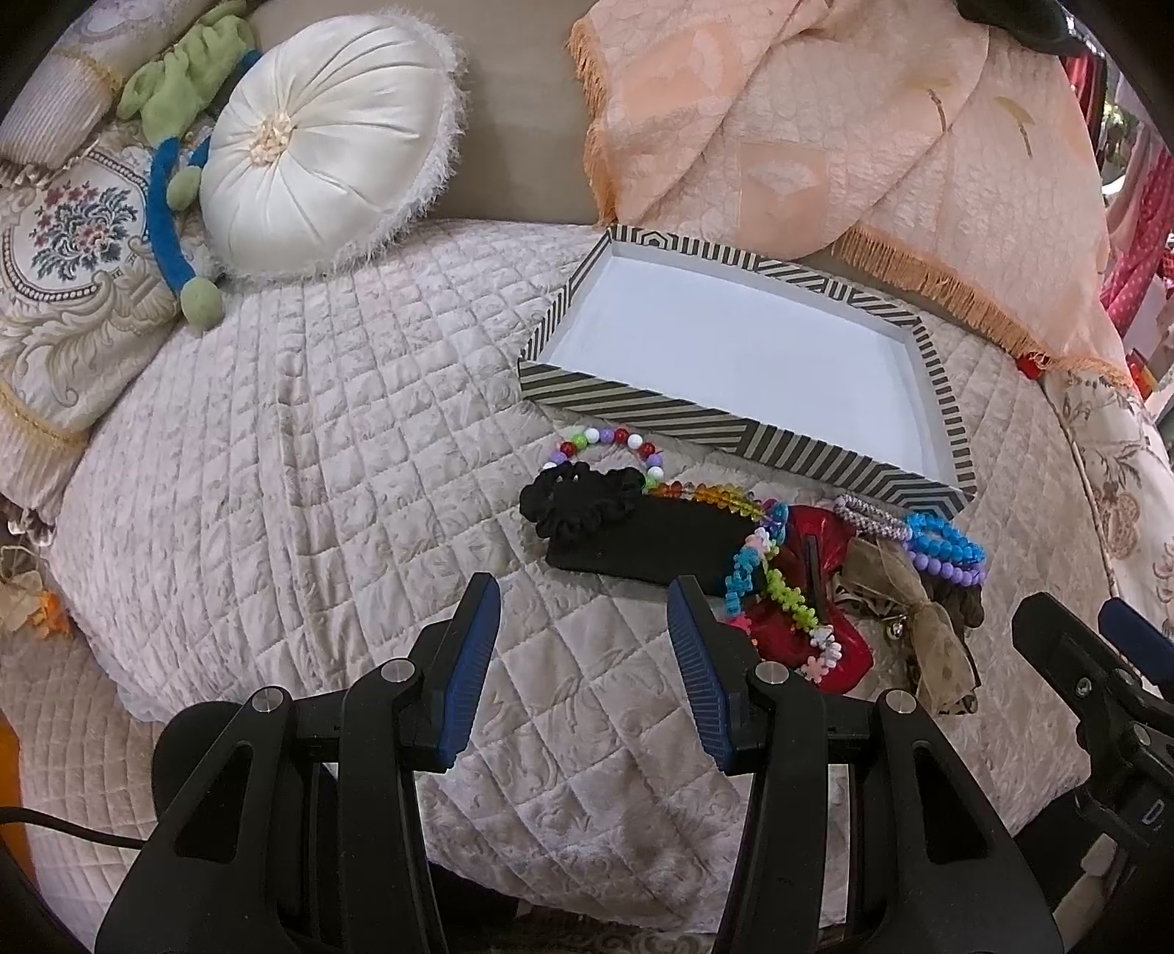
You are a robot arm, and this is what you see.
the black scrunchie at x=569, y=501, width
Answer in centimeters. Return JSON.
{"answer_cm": 6.2}
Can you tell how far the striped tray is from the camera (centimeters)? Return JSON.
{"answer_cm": 25.7}
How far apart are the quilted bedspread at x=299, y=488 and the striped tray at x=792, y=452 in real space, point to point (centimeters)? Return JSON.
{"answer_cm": 31.6}
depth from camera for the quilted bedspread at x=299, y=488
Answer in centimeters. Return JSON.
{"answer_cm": 25.7}
